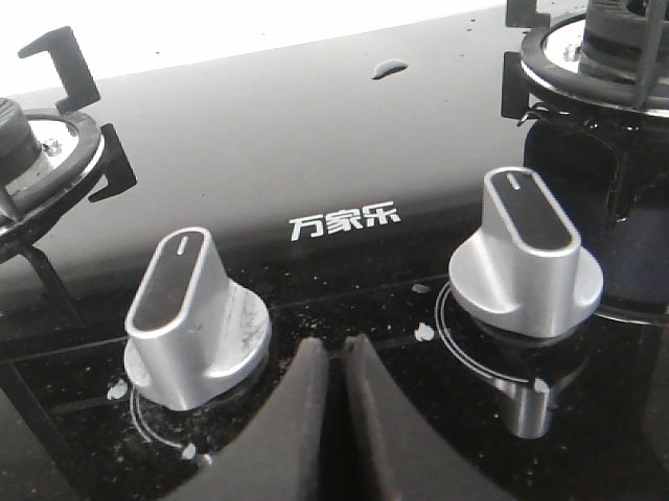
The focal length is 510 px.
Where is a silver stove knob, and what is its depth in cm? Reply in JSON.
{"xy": [199, 328], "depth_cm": 13.3}
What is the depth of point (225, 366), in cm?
13.7
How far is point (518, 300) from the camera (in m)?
0.133
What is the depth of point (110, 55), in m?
0.521
